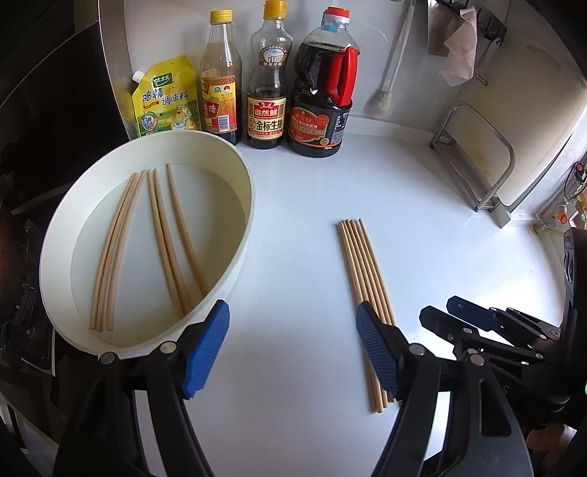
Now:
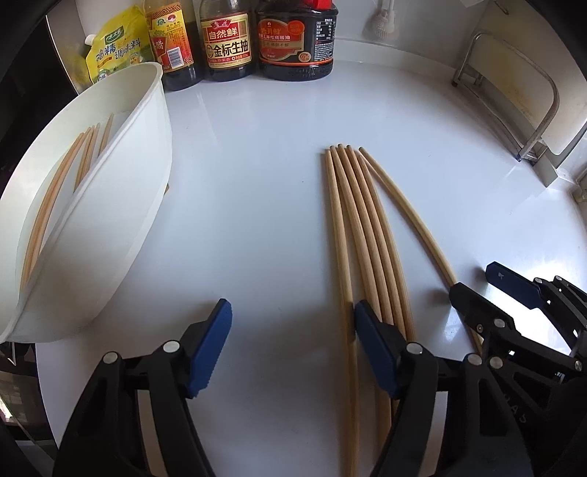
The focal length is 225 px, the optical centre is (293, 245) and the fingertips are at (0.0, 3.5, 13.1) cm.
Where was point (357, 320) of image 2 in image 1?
[359, 322]
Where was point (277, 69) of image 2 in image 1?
[302, 147]
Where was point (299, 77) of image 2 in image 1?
[317, 155]
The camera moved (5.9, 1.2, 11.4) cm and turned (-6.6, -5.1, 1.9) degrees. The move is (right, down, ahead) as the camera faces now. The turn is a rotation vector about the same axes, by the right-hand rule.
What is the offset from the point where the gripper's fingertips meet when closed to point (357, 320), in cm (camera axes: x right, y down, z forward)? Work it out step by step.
Match in image 1: (359, 322)
Lens distortion: too large to triangulate
Depth ≈ 11.1 cm
Right of the camera ≈ 3.4 cm
Down from the camera ≈ 4.0 cm
Offset = (right, down, depth) - fingertips = (3.4, 4.0, 11.1) - (0.0, 3.5, 13.1) = (3.4, 0.5, -2.0) cm
Would the fingertips close on that exact spot? maybe
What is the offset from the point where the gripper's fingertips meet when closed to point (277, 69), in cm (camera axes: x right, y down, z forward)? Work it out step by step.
Match in image 1: (302, 147)
Lens distortion: too large to triangulate
Depth ≈ 21.5 cm
Right of the camera ≈ -2.0 cm
Down from the camera ≈ -21.6 cm
Offset = (right, down, depth) - fingertips = (-2.0, -21.6, 21.5) - (0.0, 3.5, 13.1) = (-2.0, -25.1, 8.4) cm
Would the fingertips close on that exact spot? no
